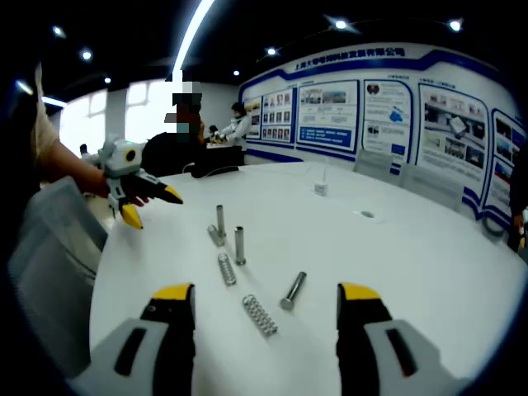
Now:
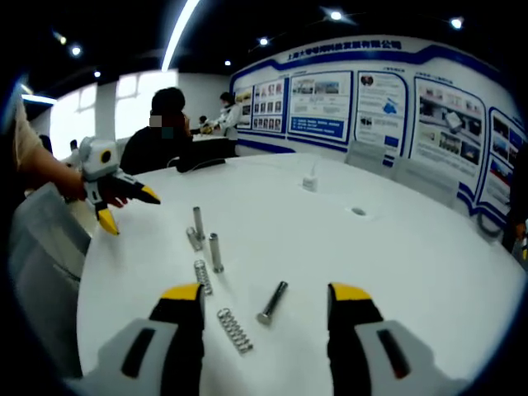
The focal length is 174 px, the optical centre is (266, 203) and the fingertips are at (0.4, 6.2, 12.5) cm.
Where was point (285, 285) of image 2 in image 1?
[304, 275]
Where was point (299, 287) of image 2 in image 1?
[315, 281]
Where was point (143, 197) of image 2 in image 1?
[166, 197]
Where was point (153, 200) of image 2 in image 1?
[176, 200]
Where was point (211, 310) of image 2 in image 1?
[235, 298]
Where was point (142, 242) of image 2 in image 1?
[162, 239]
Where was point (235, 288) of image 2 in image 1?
[257, 278]
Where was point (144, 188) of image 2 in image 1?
[167, 188]
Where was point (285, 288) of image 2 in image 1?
[304, 278]
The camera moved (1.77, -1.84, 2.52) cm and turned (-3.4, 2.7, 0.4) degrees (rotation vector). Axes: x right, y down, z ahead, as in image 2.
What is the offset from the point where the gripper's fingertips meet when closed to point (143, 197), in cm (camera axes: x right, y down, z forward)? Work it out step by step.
In image 1: (166, 197)
Lens distortion: too large to triangulate
Depth by eye ≈ 24.8 cm
Right of the camera ≈ -21.4 cm
Down from the camera ≈ -1.1 cm
From the fingertips = (right, down, depth) - fingertips = (-21.4, -1.1, 24.8) - (0.4, 6.2, 12.5) = (-21.8, -7.3, 12.3) cm
Between the fingers? no
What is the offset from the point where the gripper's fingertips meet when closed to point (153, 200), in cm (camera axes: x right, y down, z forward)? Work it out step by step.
In image 1: (176, 200)
Lens distortion: too large to triangulate
Depth by eye ≈ 25.5 cm
Right of the camera ≈ -19.5 cm
Down from the camera ≈ -0.5 cm
From the fingertips = (right, down, depth) - fingertips = (-19.5, -0.5, 25.5) - (0.4, 6.2, 12.5) = (-19.9, -6.7, 13.0) cm
Between the fingers? no
